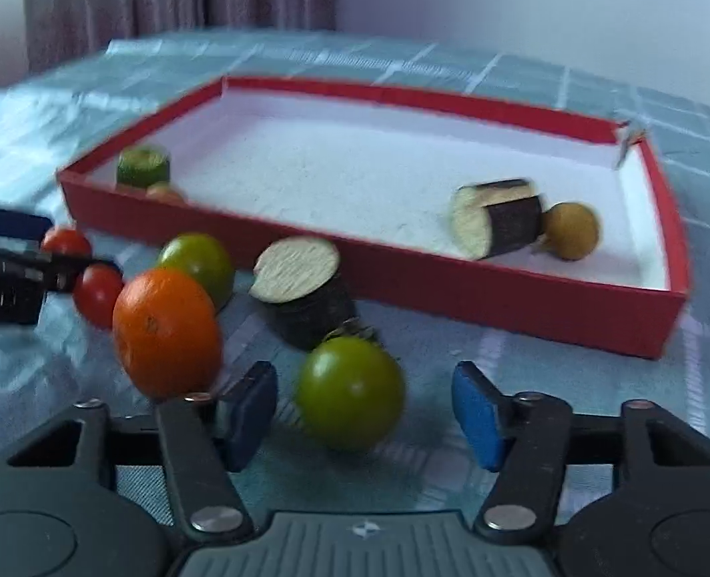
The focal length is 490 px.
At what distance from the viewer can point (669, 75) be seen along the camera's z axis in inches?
33.12

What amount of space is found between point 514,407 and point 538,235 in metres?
0.151

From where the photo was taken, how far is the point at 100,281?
18.5 cm

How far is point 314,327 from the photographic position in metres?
0.174

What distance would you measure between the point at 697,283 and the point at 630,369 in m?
0.087

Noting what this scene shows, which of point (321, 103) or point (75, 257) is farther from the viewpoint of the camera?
point (321, 103)

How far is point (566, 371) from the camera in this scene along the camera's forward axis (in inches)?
6.99

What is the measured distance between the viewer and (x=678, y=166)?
33.1cm

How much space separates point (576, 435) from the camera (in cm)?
8.2

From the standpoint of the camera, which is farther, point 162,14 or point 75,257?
point 162,14

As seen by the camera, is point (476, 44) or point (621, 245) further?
point (476, 44)

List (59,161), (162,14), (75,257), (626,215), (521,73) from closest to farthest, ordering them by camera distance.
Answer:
1. (75,257)
2. (626,215)
3. (59,161)
4. (521,73)
5. (162,14)

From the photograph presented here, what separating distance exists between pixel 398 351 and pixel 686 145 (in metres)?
0.373

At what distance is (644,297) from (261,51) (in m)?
0.550

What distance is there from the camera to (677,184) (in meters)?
0.305

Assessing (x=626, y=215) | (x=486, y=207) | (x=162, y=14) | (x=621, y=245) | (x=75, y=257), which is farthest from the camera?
(x=162, y=14)

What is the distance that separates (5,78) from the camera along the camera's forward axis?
77.4 centimetres

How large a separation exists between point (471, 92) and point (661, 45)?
2.392ft

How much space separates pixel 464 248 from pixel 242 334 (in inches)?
4.44

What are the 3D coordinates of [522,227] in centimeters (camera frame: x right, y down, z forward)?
(7.6, -2.7, 21.8)

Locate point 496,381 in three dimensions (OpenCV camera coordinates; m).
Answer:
(0.051, 0.034, 0.176)

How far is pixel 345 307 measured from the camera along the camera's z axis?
0.179m

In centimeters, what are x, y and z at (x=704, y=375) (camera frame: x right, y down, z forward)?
(14.5, 3.9, 17.0)
